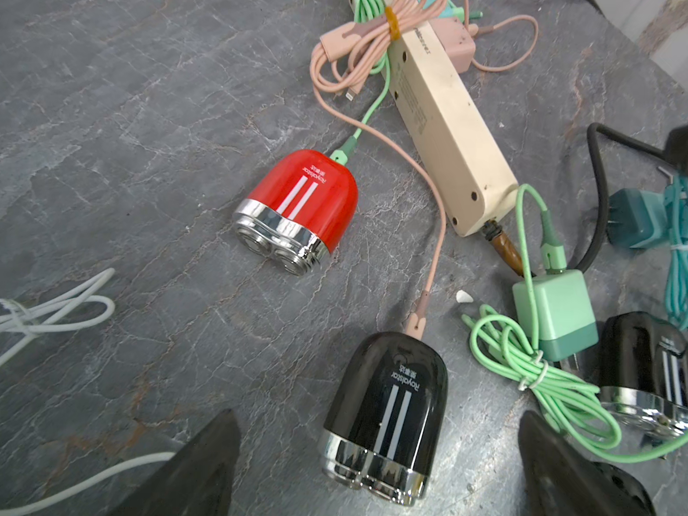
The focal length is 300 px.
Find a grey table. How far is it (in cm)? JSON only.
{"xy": [115, 136], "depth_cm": 18.6}
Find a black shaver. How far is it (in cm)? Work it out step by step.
Location: (386, 402)
Edge pixels: (333, 398), (440, 430)
Size in the image = √((440 − 333)² + (430 − 398)²) = 112 px
True size ≈ 5.4 cm
Distance from the camera = focal length × true size ÷ size in the image = 300 × 5.4 ÷ 112 = 14.5 cm
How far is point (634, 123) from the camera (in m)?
0.313
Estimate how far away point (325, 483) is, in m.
0.150
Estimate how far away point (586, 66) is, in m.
0.331
